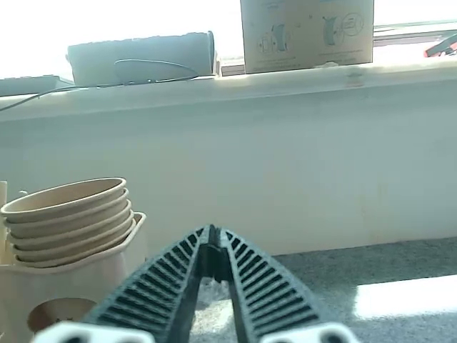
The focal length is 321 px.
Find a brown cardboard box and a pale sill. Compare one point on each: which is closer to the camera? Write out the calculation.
Brown cardboard box: pixel (307, 32), depth ≈ 47.2 cm
Pale sill: pixel (285, 75), depth ≈ 42.4 cm
Comparison: 42.4 < 47.2
Closer: pale sill
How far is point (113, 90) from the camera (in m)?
0.423
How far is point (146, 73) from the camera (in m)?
0.423
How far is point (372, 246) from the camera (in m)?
0.512
